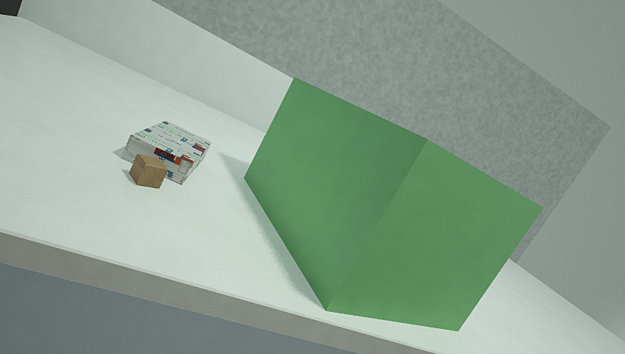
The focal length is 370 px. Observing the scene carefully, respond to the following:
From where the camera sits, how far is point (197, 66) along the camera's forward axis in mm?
1277

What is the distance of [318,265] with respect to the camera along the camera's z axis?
1.477 ft

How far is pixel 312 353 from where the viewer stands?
154.9cm

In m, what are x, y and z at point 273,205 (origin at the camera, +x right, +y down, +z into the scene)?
(-0.063, 0.046, 0.591)

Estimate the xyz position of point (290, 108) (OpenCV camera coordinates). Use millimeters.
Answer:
(-41, -124, 659)

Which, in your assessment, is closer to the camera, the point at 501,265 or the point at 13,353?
the point at 501,265

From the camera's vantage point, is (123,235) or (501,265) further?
(501,265)

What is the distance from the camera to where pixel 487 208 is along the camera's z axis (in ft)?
1.505

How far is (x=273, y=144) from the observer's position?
66.8cm

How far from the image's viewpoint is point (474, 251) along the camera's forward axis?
0.484 metres

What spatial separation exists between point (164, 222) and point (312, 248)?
0.595ft

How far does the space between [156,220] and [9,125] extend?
0.735 ft

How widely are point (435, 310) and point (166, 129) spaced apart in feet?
1.681

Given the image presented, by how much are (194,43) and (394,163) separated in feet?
3.544

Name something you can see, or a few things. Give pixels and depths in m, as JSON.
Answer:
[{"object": "box", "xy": [169, 149], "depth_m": 0.537}, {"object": "block", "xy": [148, 171], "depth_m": 0.466}]

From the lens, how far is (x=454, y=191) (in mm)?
421

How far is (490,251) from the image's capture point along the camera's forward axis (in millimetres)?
500

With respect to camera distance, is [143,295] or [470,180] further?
[470,180]
